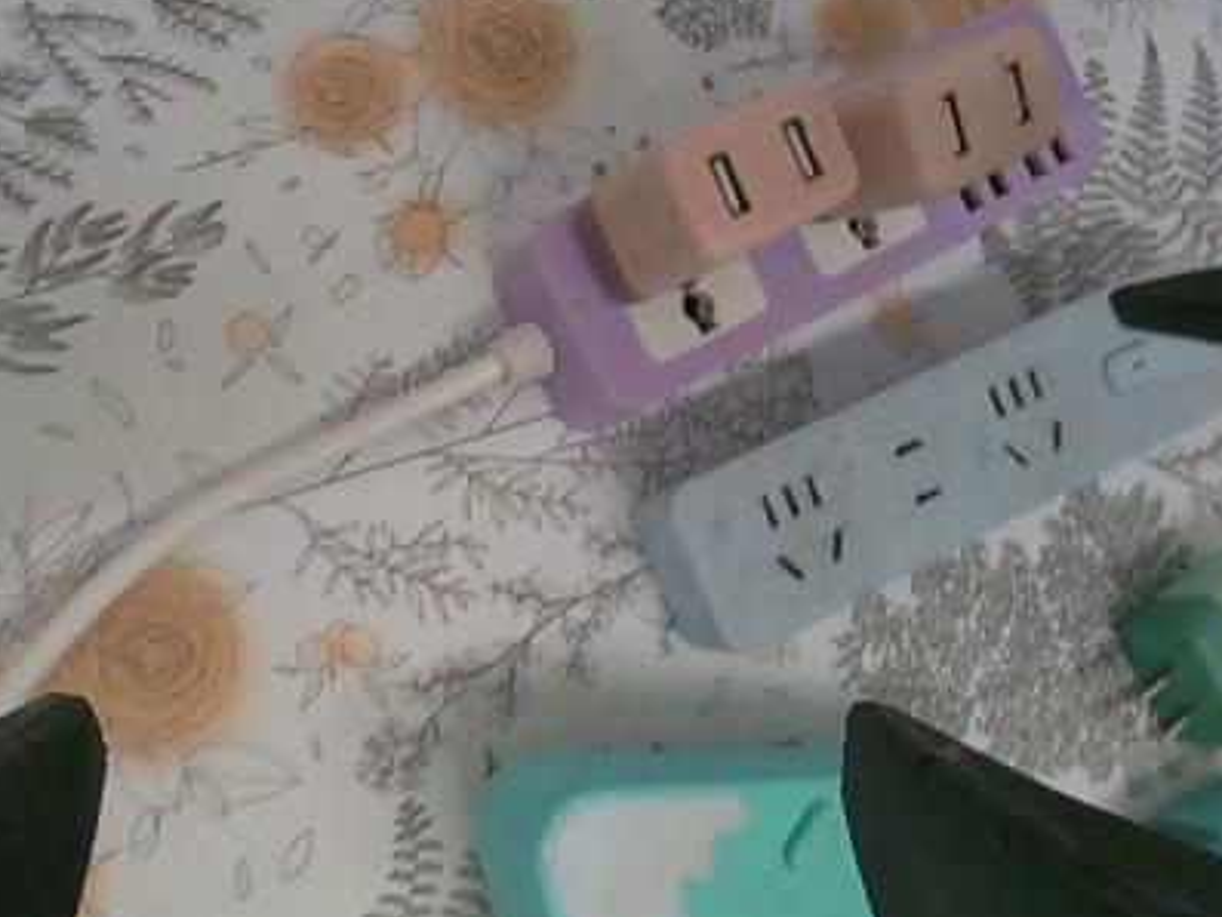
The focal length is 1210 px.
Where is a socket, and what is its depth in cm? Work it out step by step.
Pixel: (832, 509)
Edge pixels: (909, 383), (980, 533)
Apparent size = √((980 - 909)² + (533 - 383)²) = 166 px
Physical size ≈ 4.1 cm
Depth = focal length · physical size / apparent size = 1210 · 4.1 / 166 = 29.9 cm
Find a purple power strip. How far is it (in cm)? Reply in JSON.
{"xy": [607, 376], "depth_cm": 27.2}
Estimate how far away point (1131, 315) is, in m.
0.205
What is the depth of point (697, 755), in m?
0.271
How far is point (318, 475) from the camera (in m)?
0.285
